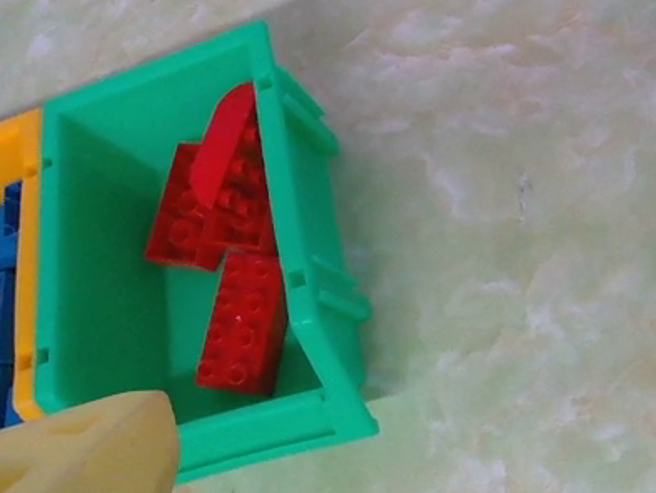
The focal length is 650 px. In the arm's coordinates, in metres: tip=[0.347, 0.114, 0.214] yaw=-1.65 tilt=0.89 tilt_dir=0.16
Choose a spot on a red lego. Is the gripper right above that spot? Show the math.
Red lego: pixel (246, 333)
Going straight down, the gripper lands at: (576, 435)
Offset right in the image ~ -0.143 m
Offset up in the image ~ 0.047 m
Image right, in the arm's axes = (cos(yaw), sin(yaw)) = (cos(-1.65), sin(-1.65)) = (-0.079, -0.997)
Image up, in the arm's axes = (-sin(yaw), cos(yaw)) = (0.997, -0.079)
Move = offset right * image right + offset up * image up = -0.143 * (-0.079, -0.997) + 0.047 * (0.997, -0.079) = (0.058, 0.139) m
New position = tip + move = (0.347, 0.114) + (0.058, 0.139) = (0.405, 0.253) m
Distance to move = sqrt(0.058**2 + 0.139**2) = 0.151 m
Lined up (within 0.02 m)? 0.151 >= 0.02, so no
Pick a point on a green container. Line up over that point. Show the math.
Green container: pixel (124, 318)
Going straight down, the gripper lands at: (576, 435)
Offset right in the image ~ -0.200 m
Offset up in the image ~ 0.055 m
Image right, in the arm's axes = (cos(yaw), sin(yaw)) = (cos(-1.65), sin(-1.65)) = (-0.079, -0.997)
Image up, in the arm's axes = (-sin(yaw), cos(yaw)) = (0.997, -0.079)
Move = offset right * image right + offset up * image up = -0.200 * (-0.079, -0.997) + 0.055 * (0.997, -0.079) = (0.071, 0.195) m
New position = tip + move = (0.347, 0.114) + (0.071, 0.195) = (0.418, 0.309) m
Distance to move = sqrt(0.071**2 + 0.195**2) = 0.208 m
Lined up already (within 0.02 m)? 0.208 >= 0.02, so no
